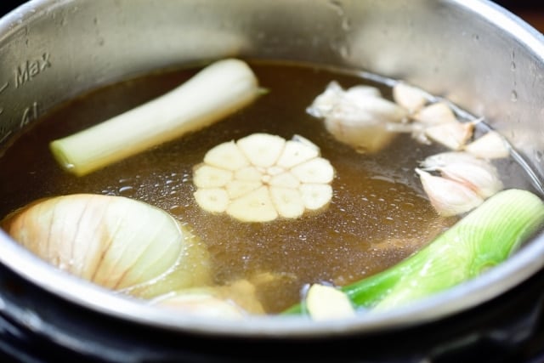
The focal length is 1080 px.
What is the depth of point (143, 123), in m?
0.482
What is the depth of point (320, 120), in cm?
49.4
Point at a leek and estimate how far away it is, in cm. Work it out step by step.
Pixel: (160, 118)
Opposite edges: (59, 162), (255, 77)
Apparent size = √((255 - 59)² + (162 - 77)²) = 214 px
Real size ≈ 9.6 cm
Depth = focal length × real size / apparent size = 1080 × 9.6 / 214 = 48.4 cm
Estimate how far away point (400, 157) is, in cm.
47.5
